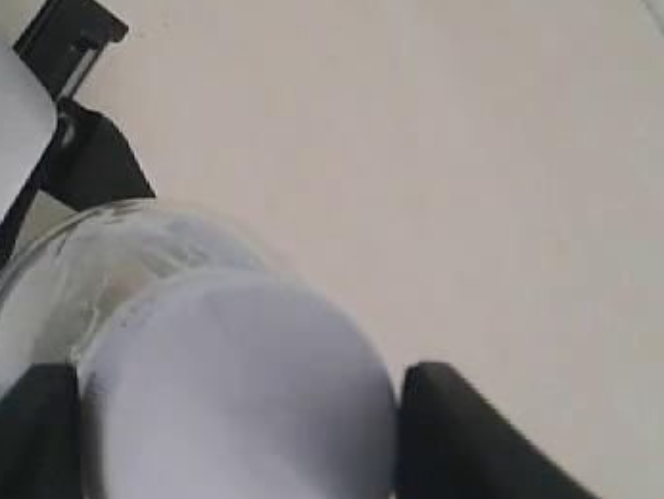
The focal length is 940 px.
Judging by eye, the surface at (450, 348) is 0.383 metres from the camera.
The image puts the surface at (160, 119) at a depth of 0.357 metres.
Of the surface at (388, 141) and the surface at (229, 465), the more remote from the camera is the surface at (388, 141).
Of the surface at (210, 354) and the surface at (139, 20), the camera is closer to the surface at (210, 354).
